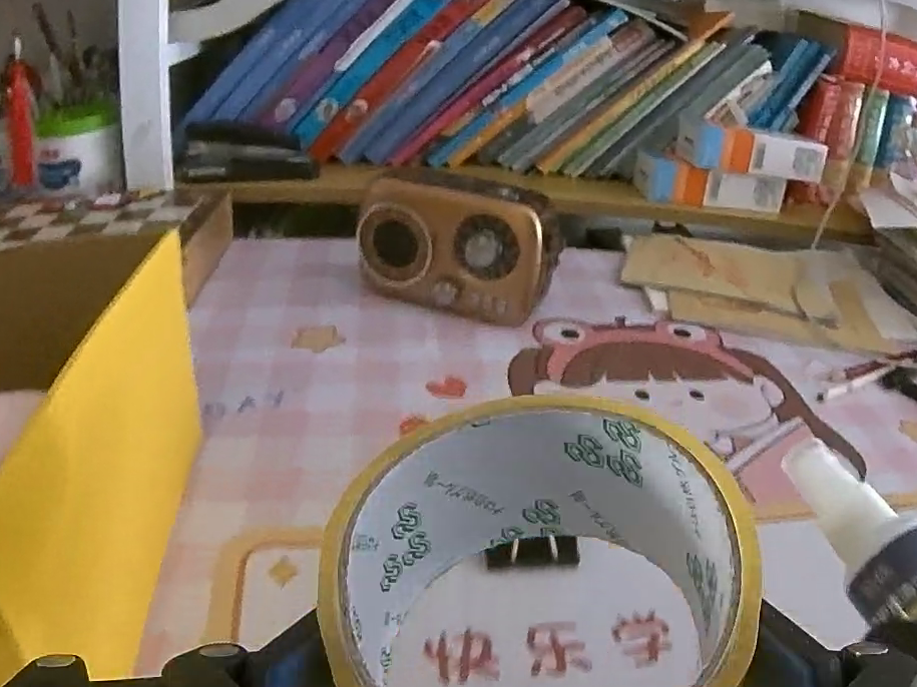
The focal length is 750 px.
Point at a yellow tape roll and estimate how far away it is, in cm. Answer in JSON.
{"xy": [541, 465], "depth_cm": 15.3}
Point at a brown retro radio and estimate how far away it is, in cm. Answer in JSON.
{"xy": [457, 243], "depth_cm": 47.5}
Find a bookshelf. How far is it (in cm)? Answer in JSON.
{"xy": [596, 198], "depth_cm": 66.1}
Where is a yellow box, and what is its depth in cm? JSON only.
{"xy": [101, 510], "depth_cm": 22.1}
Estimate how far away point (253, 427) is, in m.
0.377
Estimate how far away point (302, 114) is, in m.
0.616
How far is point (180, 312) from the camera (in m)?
0.313
